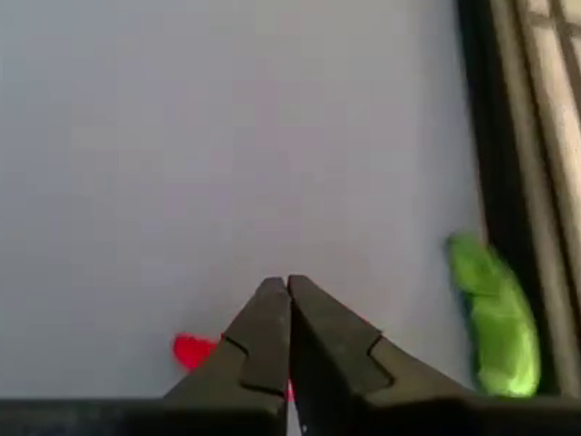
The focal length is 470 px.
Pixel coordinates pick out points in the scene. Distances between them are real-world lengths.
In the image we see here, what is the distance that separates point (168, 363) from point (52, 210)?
5.2 centimetres

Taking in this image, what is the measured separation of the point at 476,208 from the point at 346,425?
0.135 metres

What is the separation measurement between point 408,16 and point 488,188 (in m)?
0.085

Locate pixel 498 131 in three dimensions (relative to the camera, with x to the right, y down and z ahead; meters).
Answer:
(0.082, -0.035, 0.196)

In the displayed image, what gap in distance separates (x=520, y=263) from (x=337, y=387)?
0.415 ft

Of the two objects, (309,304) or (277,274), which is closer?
(309,304)

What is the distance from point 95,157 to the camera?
129 millimetres

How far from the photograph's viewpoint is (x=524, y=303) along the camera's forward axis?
0.158 m

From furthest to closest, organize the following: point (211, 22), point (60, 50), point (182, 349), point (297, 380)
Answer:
point (211, 22) → point (60, 50) → point (182, 349) → point (297, 380)

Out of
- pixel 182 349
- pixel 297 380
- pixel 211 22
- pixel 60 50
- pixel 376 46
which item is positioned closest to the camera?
pixel 297 380

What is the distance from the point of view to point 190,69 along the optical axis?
0.506 feet

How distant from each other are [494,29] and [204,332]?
18.0 cm

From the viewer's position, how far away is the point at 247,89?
16.0cm

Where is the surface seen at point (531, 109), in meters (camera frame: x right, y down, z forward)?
(0.094, -0.043, 0.195)

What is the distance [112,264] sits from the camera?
119mm

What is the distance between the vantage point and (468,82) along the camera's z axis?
0.205 metres

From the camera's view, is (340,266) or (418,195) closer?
(340,266)

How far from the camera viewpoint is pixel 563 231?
0.176 meters

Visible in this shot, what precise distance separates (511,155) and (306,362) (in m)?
0.141

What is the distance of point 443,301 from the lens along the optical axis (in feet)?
0.511

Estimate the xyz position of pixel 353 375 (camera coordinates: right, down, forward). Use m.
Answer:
(0.008, 0.021, 0.064)

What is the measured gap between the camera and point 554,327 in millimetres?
155

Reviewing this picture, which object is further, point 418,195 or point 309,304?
point 418,195
